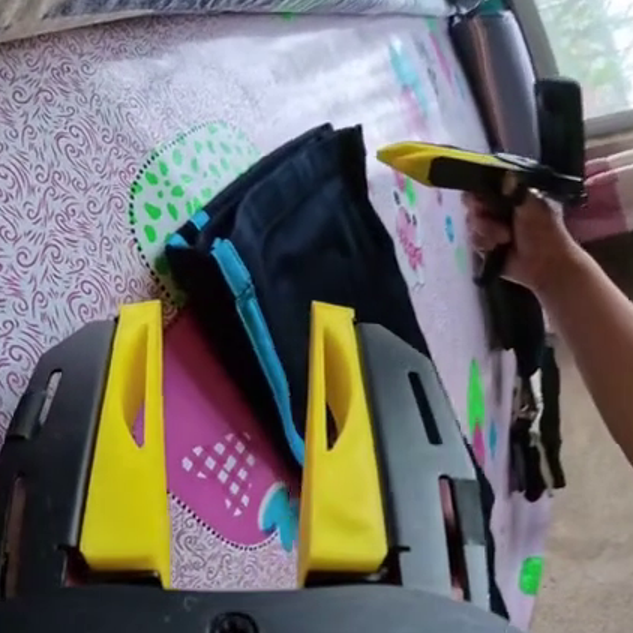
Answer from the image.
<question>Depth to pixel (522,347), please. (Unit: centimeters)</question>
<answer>107.8 centimeters or so.</answer>
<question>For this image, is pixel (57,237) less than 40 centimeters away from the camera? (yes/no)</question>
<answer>Yes</answer>
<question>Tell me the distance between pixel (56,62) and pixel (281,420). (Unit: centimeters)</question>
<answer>It's about 26.4 centimeters.</answer>
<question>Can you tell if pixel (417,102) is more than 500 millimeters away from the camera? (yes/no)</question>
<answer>Yes</answer>
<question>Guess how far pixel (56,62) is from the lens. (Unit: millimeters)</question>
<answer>The depth is 177 millimeters.</answer>
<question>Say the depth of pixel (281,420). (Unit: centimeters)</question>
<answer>I'd estimate 28.6 centimeters.</answer>
